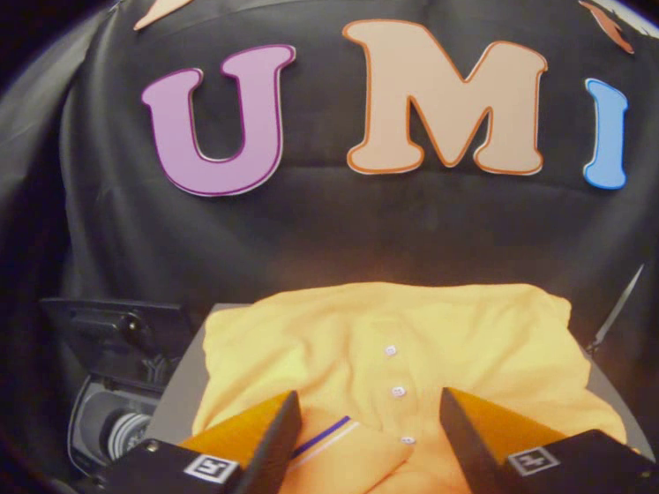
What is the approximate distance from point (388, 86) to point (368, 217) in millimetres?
245

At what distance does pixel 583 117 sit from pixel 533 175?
18.5cm

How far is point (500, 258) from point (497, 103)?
32.8cm

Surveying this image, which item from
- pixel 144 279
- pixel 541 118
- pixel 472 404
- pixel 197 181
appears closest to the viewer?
pixel 472 404

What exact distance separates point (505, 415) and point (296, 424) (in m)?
0.10

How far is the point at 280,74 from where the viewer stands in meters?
0.36

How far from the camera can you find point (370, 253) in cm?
50.7

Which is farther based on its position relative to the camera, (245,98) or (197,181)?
(197,181)

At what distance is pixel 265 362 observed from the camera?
0.17 metres

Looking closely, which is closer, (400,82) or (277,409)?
(277,409)

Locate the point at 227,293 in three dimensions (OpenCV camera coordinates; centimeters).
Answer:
(-22.0, 10.6, 58.2)

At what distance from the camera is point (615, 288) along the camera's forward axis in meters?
0.46

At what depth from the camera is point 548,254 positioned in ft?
1.51

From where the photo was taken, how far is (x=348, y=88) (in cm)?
36.2

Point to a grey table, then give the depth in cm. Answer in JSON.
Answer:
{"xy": [177, 400], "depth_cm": 17.2}

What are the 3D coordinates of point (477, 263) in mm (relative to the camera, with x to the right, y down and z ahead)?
(276, 30, 491)

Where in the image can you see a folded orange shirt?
(402, 347)

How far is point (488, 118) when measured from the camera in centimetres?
35.2

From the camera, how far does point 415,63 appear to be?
32.2 centimetres

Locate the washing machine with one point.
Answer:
(107,430)
